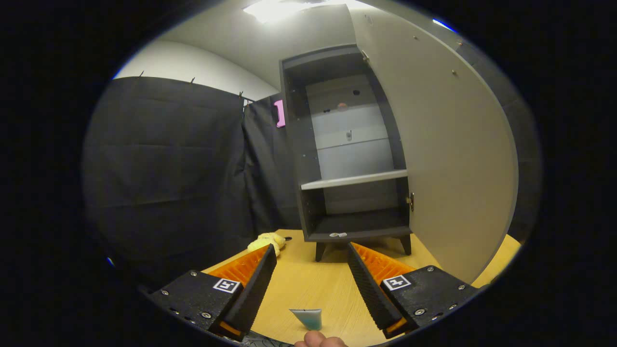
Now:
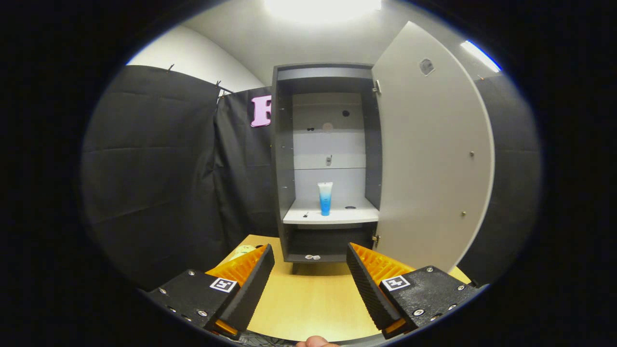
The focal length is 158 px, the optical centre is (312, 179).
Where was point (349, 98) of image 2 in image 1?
[356, 79]
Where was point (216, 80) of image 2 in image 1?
[238, 91]
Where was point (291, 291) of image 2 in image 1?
[311, 279]
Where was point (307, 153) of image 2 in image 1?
[327, 132]
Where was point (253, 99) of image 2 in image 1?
[275, 103]
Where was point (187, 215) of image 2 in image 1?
[216, 208]
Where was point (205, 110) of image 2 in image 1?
[232, 117]
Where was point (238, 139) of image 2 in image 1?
[265, 139]
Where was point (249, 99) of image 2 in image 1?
[272, 103]
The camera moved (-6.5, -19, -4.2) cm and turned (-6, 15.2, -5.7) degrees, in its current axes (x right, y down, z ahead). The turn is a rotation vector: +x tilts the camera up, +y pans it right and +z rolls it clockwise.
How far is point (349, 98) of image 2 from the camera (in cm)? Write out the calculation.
Same point in image 1: (356, 79)
Lens distortion: too large to triangulate
Estimated depth ≈ 68.7 cm
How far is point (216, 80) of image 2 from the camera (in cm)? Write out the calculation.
Same point in image 1: (238, 91)
Lens distortion: too large to triangulate
Estimated depth ≈ 101.4 cm
